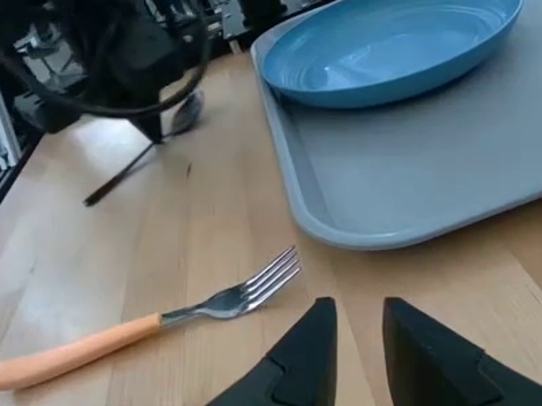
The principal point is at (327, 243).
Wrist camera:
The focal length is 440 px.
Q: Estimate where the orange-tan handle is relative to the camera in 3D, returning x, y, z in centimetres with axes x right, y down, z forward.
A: (-18.7, 7.9, 26.1)
